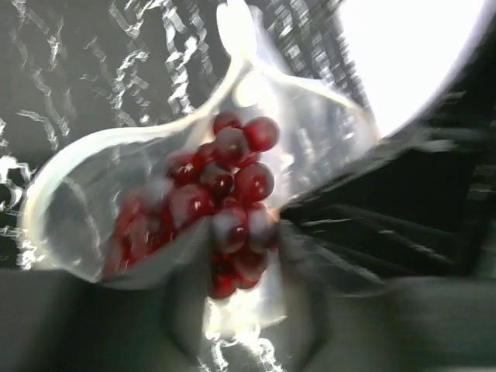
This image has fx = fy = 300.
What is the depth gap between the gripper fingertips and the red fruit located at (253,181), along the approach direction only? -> 0.015 metres.
